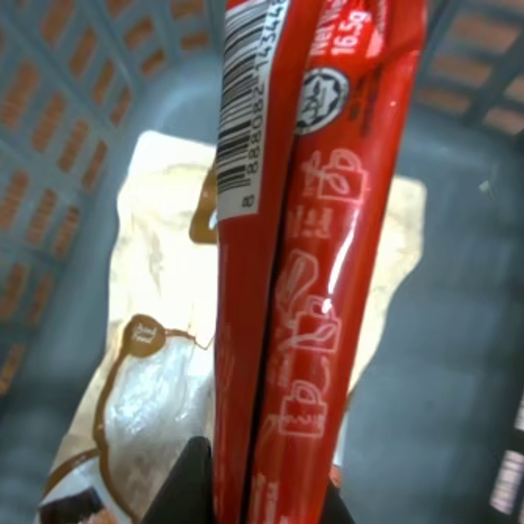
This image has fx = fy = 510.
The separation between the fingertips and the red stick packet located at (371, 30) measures 7.5 centimeters.
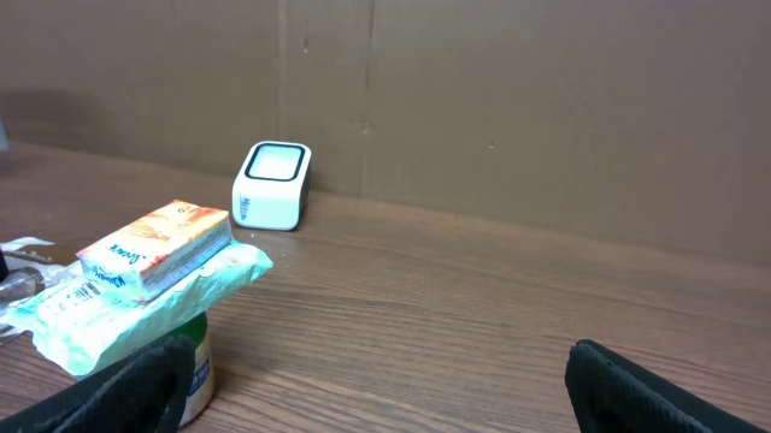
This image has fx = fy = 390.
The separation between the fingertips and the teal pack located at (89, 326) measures 19.2 centimeters.
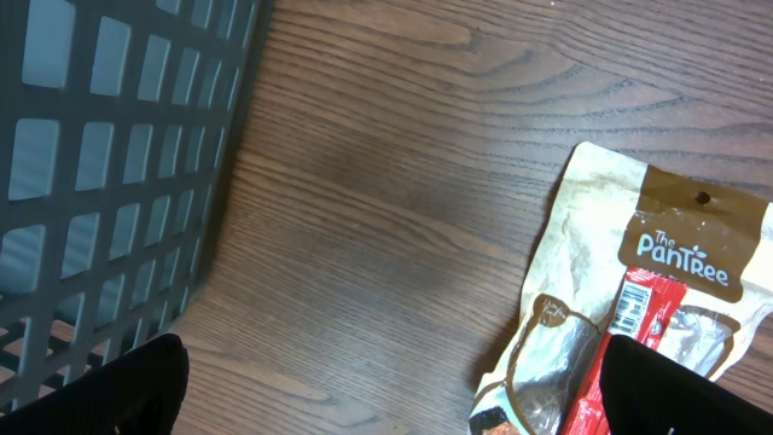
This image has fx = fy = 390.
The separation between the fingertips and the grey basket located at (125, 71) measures 13.4 centimeters.
